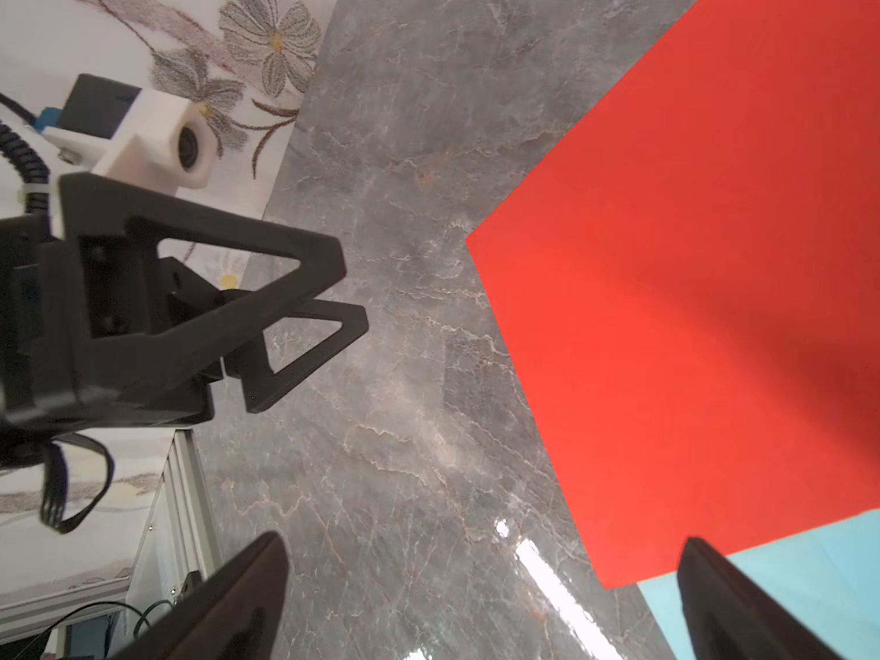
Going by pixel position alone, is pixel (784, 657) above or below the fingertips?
Below.
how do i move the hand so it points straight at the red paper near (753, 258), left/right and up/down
103 mm right and 47 mm up.
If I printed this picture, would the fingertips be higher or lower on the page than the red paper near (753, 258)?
Lower.
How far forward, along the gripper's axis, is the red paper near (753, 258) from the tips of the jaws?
Approx. 82 mm.
